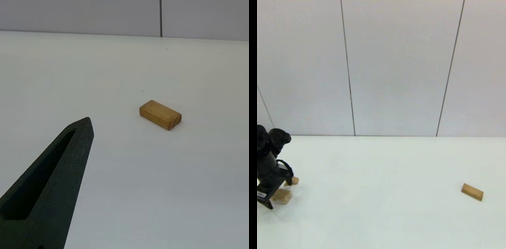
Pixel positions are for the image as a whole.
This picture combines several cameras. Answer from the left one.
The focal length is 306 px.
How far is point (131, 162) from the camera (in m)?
0.389
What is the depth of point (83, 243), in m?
0.303
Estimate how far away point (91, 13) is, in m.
0.634
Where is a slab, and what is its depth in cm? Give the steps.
Location: (159, 115)
Edge pixels: (142, 106), (178, 123)
Apparent size = √((178 − 142)² + (123 − 106)²) = 40 px
Physical size ≈ 6.0 cm
Depth = focal length × physical size ÷ apparent size = 306 × 6.0 ÷ 40 = 45.9 cm
